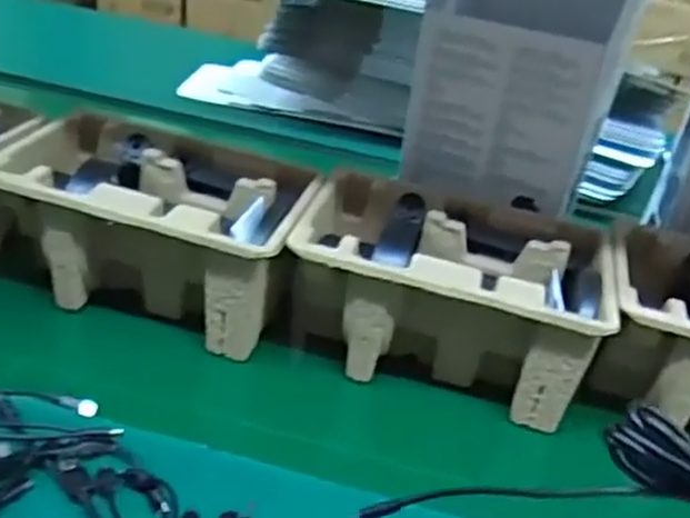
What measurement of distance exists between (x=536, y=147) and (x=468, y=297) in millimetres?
210

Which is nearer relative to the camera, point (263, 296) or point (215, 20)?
point (263, 296)

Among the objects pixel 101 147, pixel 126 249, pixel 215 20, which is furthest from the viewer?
pixel 215 20

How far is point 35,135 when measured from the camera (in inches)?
24.22

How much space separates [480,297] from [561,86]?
22.2 centimetres

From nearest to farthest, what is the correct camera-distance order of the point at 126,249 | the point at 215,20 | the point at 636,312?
the point at 636,312, the point at 126,249, the point at 215,20

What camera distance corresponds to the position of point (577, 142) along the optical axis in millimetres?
654

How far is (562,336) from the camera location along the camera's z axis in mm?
515

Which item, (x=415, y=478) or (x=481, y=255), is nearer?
(x=415, y=478)

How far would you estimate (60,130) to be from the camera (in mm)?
636

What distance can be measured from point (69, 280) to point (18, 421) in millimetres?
134

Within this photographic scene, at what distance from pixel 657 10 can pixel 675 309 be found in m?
1.400

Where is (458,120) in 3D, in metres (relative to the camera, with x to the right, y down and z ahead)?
(0.098, -0.120, 0.671)

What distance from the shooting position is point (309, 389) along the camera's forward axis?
1.903 ft

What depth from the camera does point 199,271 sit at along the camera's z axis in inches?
22.23

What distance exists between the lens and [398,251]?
1.823 ft

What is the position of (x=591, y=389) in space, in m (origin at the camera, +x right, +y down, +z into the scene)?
(0.200, 0.106, 0.631)

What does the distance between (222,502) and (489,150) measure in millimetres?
374

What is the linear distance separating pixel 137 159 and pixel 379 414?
0.278m

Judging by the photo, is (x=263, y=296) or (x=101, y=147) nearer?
(x=263, y=296)

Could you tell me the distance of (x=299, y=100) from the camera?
3.350ft

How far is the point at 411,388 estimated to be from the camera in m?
0.586

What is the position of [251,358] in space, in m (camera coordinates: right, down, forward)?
(-0.071, 0.076, 0.591)
